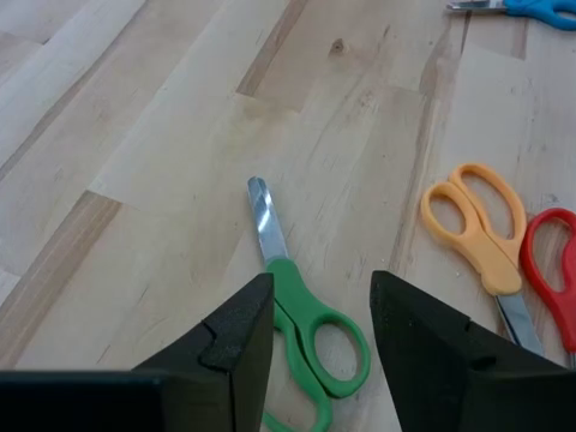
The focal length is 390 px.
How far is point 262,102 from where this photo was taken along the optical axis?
246 mm

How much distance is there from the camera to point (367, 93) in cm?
25.5

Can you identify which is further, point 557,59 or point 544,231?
point 557,59

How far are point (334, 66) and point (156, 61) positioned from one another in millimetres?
119

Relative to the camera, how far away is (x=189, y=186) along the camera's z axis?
0.214 metres

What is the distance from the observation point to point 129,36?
26.8 centimetres

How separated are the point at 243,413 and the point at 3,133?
236 mm

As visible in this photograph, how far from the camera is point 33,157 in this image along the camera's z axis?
0.217 meters

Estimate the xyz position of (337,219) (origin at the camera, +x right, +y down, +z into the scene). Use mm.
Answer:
(27, 2, 210)

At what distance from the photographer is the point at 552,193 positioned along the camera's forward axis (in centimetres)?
22.6

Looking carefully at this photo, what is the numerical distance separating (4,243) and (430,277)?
0.215 metres

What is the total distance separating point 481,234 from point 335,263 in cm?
7.9

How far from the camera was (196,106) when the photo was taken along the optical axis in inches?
9.51

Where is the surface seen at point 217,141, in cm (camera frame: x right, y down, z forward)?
(-4.1, -4.4, 23.0)

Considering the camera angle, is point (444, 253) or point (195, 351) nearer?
point (195, 351)

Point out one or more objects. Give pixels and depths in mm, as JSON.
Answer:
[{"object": "green scissors", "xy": [309, 324], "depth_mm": 176}]

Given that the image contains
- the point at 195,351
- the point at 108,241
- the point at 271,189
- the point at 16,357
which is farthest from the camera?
the point at 271,189

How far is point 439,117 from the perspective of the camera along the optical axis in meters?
0.249
